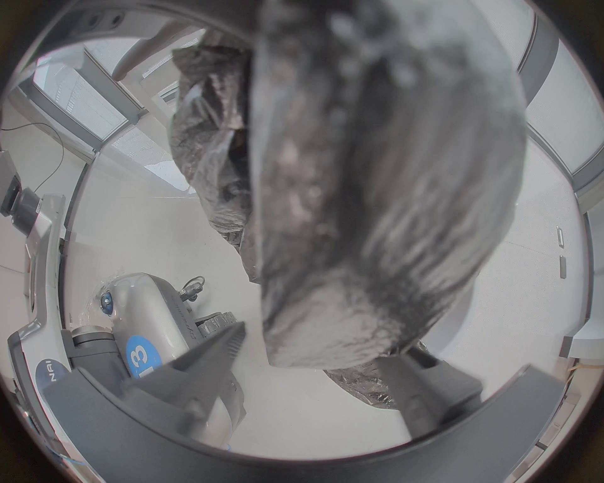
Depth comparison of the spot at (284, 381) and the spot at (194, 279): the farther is the spot at (194, 279).
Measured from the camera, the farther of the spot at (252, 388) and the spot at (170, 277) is the spot at (170, 277).
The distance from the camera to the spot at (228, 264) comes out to 429 millimetres.
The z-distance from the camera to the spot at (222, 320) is 321 millimetres.
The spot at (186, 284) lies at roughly 436 millimetres from the camera.
